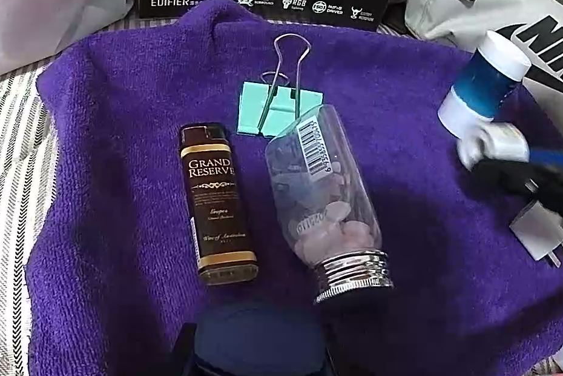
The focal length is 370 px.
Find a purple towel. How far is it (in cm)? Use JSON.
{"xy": [117, 207], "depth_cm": 13.6}
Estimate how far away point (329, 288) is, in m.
0.121
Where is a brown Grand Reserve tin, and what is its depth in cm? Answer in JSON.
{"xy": [217, 204], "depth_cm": 14.6}
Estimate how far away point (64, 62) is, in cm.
14.9
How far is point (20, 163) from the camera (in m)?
0.158
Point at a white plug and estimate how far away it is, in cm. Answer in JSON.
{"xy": [538, 231], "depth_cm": 16.8}
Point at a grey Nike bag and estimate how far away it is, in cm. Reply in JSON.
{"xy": [535, 19], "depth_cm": 20.4}
